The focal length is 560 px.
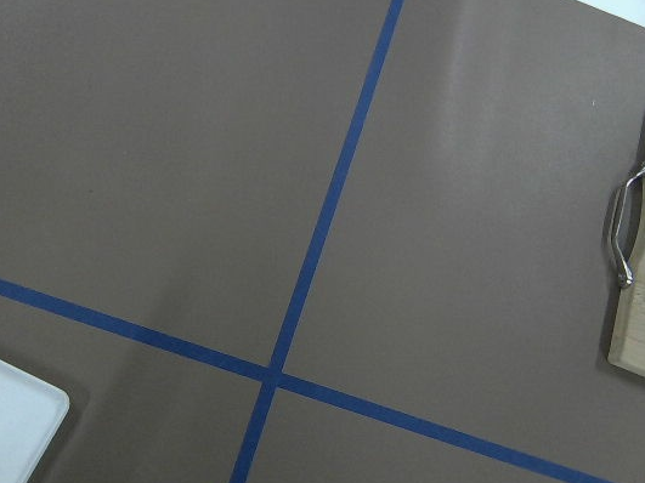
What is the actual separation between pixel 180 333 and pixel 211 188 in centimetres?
10.6

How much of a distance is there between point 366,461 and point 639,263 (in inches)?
10.22

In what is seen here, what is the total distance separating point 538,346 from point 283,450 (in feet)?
0.67

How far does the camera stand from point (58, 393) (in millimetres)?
365

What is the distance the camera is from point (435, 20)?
47.8 cm

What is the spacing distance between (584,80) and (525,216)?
144 millimetres

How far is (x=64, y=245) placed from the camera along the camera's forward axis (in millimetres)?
389

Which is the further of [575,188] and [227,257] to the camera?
[575,188]

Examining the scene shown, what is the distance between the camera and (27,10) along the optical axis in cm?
42.4

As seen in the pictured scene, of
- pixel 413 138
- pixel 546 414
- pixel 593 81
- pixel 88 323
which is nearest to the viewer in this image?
pixel 88 323

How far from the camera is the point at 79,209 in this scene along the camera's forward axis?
1.299 ft

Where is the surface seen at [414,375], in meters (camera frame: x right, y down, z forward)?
(0.066, 0.096, 0.405)

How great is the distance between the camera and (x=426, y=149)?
17.66 inches

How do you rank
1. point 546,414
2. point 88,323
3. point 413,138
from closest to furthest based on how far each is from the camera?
point 88,323 < point 546,414 < point 413,138

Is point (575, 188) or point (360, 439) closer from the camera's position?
point (360, 439)

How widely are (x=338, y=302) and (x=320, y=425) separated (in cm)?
8.5

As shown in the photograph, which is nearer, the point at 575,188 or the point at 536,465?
the point at 536,465

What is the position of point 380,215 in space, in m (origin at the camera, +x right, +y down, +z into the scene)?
(0.044, -0.020, 0.430)

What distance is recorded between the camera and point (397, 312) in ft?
1.36

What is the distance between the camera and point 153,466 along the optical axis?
1.200 feet

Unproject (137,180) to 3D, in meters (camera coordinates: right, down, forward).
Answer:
(-0.133, -0.044, 0.407)

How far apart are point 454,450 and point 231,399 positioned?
160 mm

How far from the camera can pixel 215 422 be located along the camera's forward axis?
378 mm
